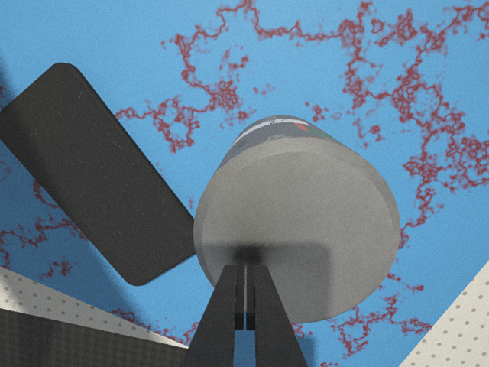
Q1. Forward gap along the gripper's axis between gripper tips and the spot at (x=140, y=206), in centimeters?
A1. 10.9 centimeters

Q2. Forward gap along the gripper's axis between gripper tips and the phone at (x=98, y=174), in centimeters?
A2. 11.0 centimeters

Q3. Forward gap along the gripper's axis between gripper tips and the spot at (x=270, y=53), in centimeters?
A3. 11.2 centimeters

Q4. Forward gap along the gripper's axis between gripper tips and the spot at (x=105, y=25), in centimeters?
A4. 11.7 centimeters

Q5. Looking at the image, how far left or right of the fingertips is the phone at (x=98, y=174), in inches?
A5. 4.1 inches left

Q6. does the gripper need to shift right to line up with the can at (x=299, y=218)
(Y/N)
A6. Y

